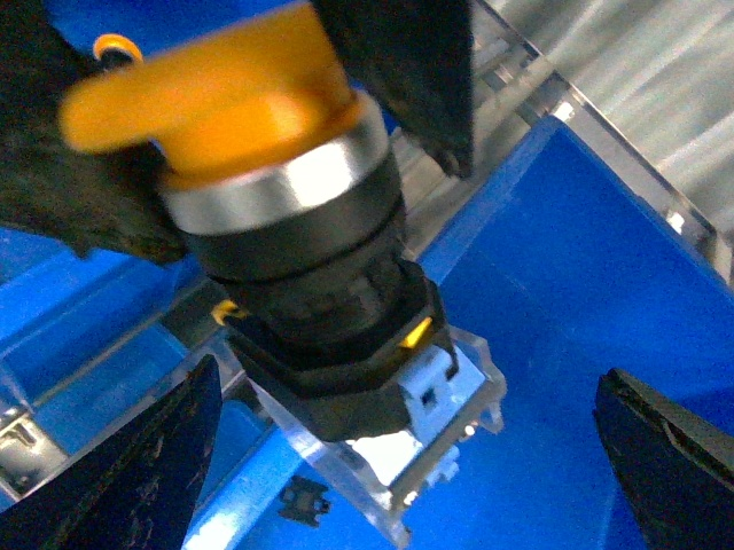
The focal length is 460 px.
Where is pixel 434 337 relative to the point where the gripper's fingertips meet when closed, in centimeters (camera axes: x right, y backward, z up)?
(0.8, -0.6, 0.9)

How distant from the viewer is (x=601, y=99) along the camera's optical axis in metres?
0.871

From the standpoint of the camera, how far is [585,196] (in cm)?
44.7

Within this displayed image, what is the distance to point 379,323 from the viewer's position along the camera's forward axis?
0.323ft

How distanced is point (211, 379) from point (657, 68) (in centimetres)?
98.7

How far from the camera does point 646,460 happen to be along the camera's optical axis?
0.274 feet

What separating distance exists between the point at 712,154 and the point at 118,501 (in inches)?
42.01

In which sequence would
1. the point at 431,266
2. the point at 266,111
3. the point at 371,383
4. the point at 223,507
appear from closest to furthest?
the point at 266,111, the point at 371,383, the point at 223,507, the point at 431,266

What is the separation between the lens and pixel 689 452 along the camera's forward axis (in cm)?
7.3

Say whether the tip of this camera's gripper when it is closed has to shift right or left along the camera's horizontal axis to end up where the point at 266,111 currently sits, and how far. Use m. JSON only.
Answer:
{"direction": "left", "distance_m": 0.023}

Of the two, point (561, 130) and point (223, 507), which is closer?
point (223, 507)

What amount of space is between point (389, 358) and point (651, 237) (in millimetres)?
439

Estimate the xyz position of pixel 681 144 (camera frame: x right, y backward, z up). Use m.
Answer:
(0.595, -0.855, 0.257)

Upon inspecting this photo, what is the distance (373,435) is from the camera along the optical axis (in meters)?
0.111

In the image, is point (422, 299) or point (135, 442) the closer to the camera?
point (135, 442)

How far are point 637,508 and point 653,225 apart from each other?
16.58 inches

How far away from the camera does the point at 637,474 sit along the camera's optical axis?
86 millimetres

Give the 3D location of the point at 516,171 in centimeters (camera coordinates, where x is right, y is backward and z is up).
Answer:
(12.1, -36.8, 8.8)

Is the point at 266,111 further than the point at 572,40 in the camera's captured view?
No

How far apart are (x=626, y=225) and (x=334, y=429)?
0.435 meters

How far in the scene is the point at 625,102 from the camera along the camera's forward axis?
859 millimetres

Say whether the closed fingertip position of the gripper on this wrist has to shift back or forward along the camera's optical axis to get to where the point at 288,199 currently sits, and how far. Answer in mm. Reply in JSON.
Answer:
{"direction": "back", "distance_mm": 25}

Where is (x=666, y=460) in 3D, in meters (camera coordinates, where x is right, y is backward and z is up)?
(0.052, -0.078, -0.031)

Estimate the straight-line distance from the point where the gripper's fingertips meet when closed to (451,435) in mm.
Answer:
37

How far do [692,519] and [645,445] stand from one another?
0.043ft

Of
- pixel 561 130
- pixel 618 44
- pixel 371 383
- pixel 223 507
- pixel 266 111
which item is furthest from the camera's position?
pixel 618 44

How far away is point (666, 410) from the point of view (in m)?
0.081
